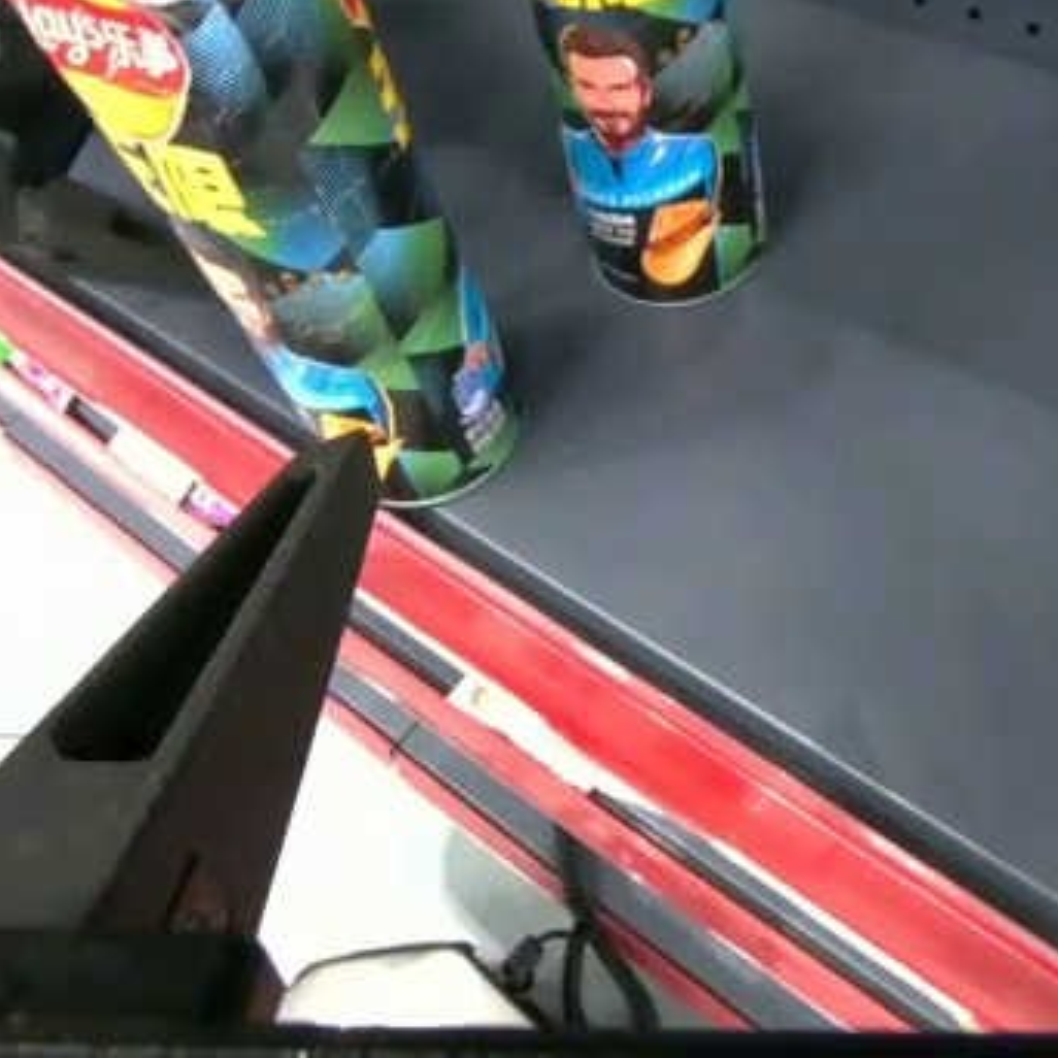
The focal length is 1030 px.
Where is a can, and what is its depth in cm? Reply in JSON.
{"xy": [663, 159], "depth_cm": 32.1}
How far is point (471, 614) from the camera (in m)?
0.325
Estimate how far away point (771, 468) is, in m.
0.325
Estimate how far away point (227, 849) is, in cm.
8.4
